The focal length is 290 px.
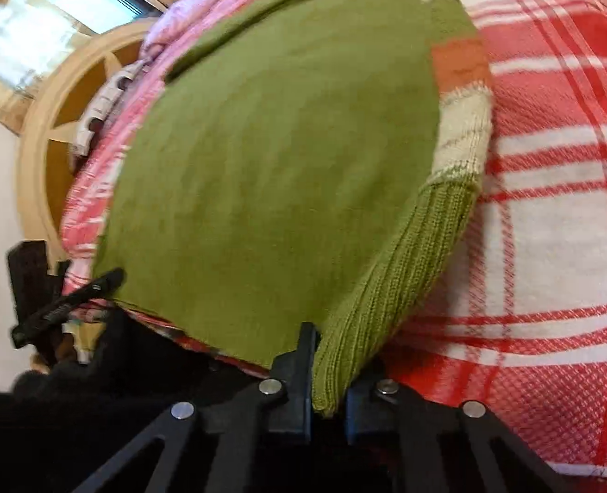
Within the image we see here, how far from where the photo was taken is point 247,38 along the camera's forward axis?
0.230 metres

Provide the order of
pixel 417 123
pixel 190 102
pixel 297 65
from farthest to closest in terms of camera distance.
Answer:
pixel 190 102
pixel 297 65
pixel 417 123

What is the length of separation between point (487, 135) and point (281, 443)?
12.1cm

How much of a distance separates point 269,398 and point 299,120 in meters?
0.126

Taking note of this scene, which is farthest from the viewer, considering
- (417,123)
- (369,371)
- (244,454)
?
(417,123)

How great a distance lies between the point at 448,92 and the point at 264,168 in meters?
0.098

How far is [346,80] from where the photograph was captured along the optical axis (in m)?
0.127

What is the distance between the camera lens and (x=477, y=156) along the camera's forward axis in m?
0.082

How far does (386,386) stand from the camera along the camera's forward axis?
0.247 ft

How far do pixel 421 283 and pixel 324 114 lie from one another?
3.66 inches

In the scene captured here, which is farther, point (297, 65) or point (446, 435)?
point (297, 65)

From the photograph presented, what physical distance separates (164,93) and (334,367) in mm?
420

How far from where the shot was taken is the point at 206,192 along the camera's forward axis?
0.558 feet

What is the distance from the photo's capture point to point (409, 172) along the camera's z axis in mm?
106

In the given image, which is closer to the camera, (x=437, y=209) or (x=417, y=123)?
(x=437, y=209)

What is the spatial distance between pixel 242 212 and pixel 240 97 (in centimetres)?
9.1

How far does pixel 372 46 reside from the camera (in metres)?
0.128

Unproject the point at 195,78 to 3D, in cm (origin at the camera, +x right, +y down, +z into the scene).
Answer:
(-12.6, -19.1, 26.6)

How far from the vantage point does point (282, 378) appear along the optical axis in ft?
0.275

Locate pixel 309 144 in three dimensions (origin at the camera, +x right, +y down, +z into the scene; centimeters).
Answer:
(0.2, -4.9, 13.1)

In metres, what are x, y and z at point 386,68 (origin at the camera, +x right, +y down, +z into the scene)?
(0.040, -0.090, 0.119)

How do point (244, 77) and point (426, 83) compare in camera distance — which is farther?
point (244, 77)

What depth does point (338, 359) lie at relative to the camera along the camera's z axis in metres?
0.080
